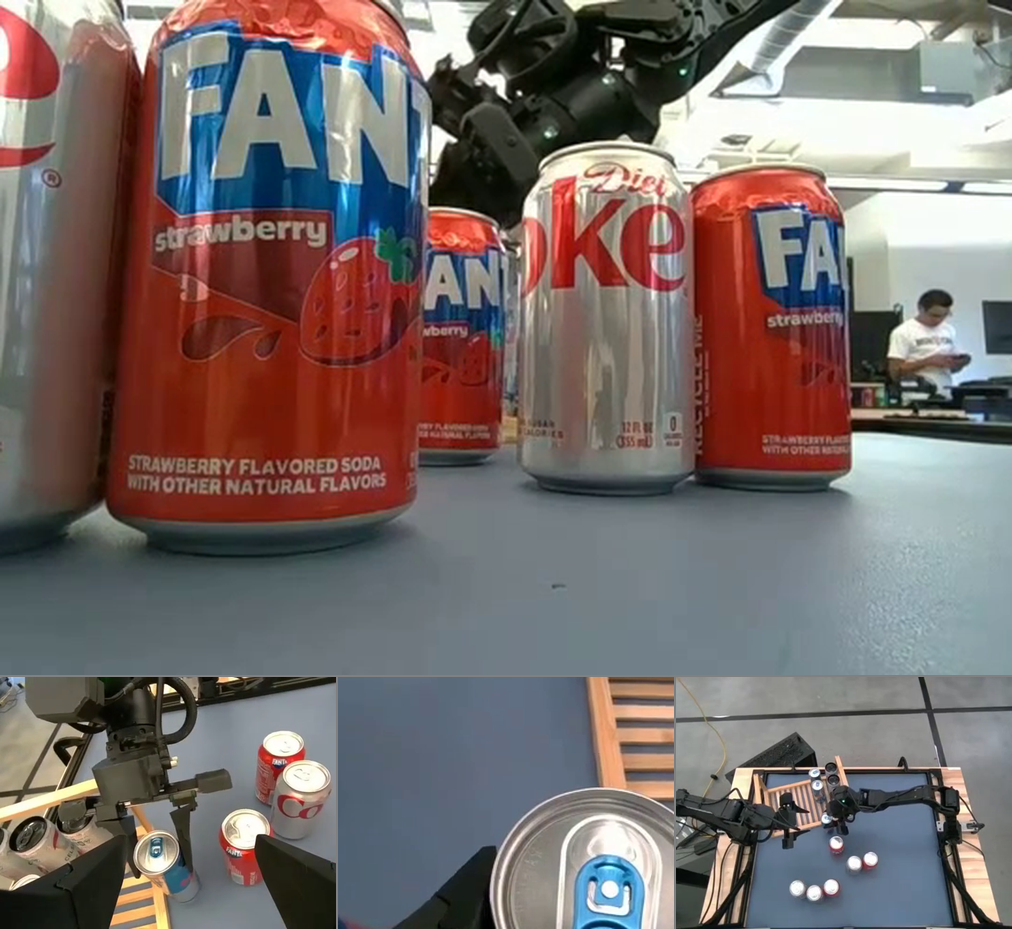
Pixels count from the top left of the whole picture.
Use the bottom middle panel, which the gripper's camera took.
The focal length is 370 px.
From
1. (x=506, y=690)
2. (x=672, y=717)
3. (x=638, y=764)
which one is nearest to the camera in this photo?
(x=638, y=764)

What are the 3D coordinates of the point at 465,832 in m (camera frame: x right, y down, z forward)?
(-0.026, 0.020, 0.259)

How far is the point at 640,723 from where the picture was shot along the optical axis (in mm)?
300

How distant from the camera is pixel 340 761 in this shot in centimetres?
29.8

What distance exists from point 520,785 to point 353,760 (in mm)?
124

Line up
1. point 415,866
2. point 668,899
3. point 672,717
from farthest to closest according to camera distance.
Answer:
point 672,717 → point 415,866 → point 668,899

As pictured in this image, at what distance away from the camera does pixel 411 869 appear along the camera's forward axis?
0.25m

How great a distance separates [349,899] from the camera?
240 mm

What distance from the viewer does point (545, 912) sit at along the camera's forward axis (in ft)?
0.28

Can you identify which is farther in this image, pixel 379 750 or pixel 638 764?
pixel 379 750

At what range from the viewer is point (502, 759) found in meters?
0.29

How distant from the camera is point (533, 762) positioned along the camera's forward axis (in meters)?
0.29

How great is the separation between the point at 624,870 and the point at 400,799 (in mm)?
216

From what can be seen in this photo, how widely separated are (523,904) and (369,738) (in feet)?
0.84

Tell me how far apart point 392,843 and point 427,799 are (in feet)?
0.12

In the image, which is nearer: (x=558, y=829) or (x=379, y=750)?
(x=558, y=829)

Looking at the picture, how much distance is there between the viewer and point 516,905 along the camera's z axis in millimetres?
85

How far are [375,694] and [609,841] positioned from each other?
29.4cm

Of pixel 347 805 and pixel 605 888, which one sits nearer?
pixel 605 888

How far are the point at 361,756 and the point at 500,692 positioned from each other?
12.1cm

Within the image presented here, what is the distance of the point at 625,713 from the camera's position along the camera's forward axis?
30.2 centimetres

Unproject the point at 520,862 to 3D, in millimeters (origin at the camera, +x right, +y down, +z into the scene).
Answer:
(4, 14, 90)

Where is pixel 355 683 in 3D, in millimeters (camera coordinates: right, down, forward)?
(-123, -100, 343)
